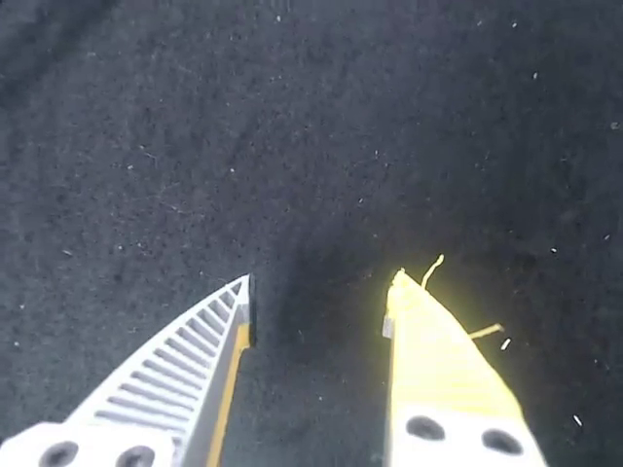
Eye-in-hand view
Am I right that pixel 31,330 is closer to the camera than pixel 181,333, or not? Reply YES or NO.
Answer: NO.
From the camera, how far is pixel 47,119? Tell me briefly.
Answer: Close to 14.1cm.
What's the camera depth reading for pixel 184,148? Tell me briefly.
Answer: 14.2cm.
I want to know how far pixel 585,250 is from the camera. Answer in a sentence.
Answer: It's 14.7cm away.
